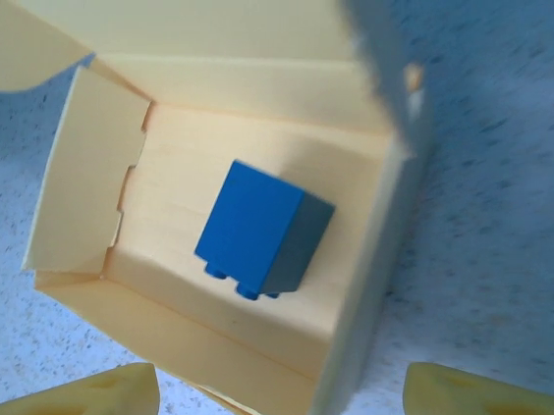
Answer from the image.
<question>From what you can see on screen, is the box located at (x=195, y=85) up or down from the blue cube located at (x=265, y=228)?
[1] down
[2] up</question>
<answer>2</answer>
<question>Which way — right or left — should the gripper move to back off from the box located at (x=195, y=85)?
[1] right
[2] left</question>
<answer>1</answer>
